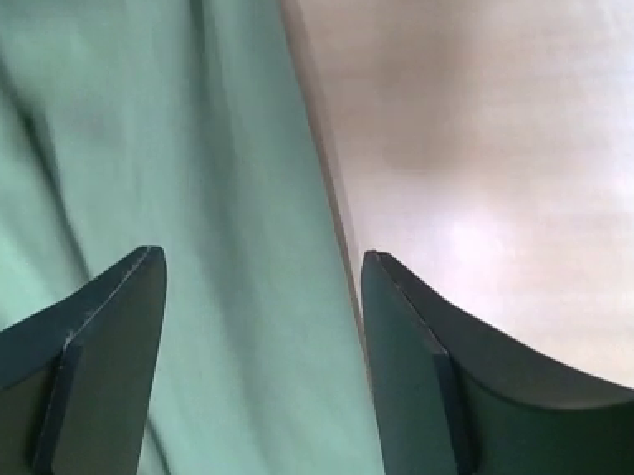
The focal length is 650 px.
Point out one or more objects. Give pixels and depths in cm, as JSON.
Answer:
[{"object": "green cloth", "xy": [70, 37], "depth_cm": 17.6}]

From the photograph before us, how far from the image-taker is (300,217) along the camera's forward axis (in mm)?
185

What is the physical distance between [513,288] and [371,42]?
0.250 ft

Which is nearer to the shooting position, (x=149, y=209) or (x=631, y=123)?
(x=631, y=123)

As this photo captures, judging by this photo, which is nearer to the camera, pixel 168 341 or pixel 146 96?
pixel 146 96

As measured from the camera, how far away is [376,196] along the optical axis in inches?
6.95

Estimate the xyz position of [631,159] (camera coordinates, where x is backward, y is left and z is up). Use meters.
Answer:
(-0.157, -0.074, 0.019)

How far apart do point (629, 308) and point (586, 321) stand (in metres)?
0.01

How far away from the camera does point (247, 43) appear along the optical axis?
6.50 inches

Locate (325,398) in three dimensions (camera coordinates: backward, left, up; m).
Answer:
(-0.214, -0.002, -0.051)

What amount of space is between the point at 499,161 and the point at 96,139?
115mm

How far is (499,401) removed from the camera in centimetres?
6.5

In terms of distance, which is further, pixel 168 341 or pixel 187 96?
pixel 168 341

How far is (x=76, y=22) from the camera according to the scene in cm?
17.4

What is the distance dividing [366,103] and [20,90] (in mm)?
106

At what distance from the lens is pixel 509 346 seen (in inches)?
3.64

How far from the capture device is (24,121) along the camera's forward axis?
0.633 ft

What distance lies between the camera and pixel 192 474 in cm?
24.6
